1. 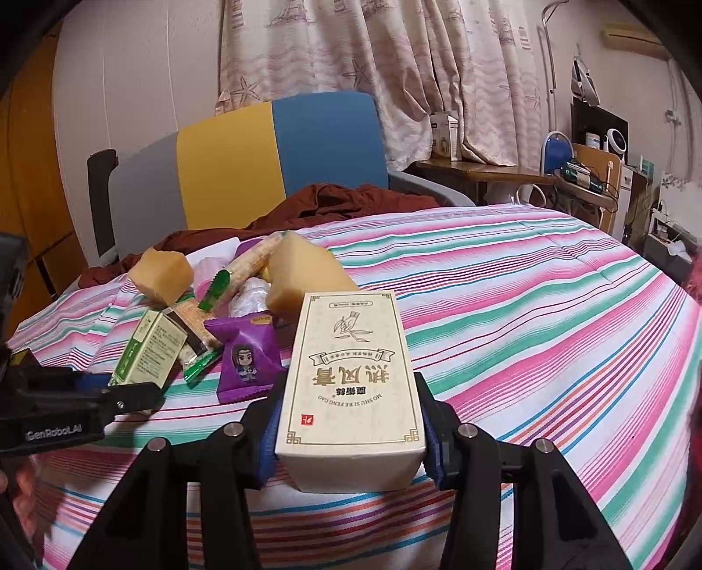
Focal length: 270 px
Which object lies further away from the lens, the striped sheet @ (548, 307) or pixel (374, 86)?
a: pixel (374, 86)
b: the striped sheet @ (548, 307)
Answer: a: pixel (374, 86)
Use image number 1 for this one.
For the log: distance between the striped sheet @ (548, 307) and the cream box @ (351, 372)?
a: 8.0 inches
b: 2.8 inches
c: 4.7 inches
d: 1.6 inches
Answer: a: 8.0 inches
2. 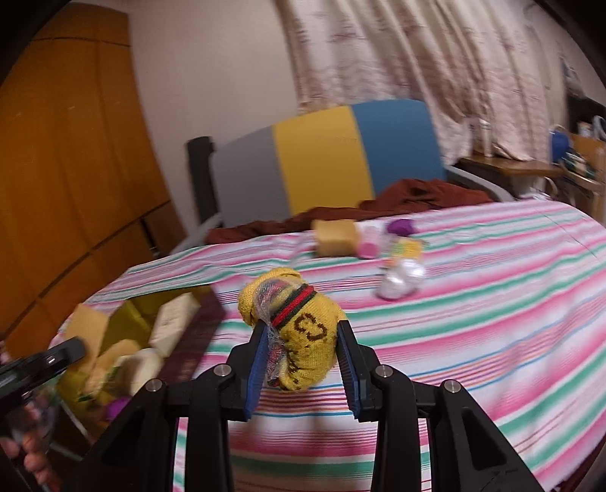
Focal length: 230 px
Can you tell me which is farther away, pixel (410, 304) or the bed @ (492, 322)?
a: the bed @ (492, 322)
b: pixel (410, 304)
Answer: b: pixel (410, 304)
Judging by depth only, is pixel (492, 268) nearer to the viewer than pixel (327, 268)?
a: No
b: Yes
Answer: b: Yes
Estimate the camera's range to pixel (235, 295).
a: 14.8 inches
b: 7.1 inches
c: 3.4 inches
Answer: a: 14.8 inches
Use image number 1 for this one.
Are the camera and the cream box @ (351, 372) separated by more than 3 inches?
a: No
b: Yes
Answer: b: Yes
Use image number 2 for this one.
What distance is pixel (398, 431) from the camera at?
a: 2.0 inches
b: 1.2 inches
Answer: a: 2.0 inches
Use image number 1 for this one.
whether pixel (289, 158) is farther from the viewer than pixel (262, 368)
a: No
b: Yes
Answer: b: Yes
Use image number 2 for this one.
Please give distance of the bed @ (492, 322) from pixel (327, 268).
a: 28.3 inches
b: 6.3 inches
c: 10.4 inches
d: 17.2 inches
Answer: c: 10.4 inches
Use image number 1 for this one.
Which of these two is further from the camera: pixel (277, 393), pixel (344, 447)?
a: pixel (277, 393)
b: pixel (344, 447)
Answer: a: pixel (277, 393)
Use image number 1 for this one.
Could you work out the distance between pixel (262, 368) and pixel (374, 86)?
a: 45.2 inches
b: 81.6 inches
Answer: a: 45.2 inches
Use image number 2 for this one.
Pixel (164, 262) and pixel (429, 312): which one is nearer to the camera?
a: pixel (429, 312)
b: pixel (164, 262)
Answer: a: pixel (429, 312)
